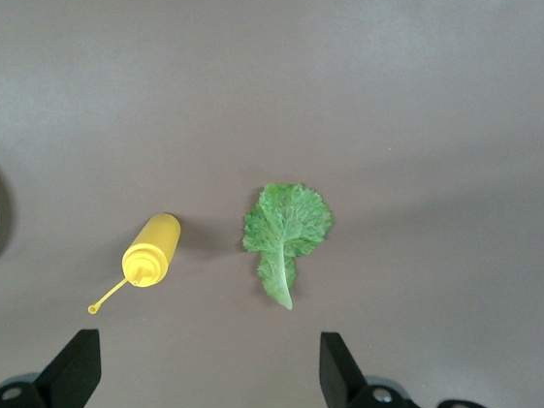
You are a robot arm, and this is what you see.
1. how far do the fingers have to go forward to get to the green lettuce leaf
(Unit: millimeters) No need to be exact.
346 millimetres
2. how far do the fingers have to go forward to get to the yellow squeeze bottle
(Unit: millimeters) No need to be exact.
208 millimetres
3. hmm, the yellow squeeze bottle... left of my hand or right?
left
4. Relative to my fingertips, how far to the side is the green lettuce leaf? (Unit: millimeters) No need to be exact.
right: 82 millimetres
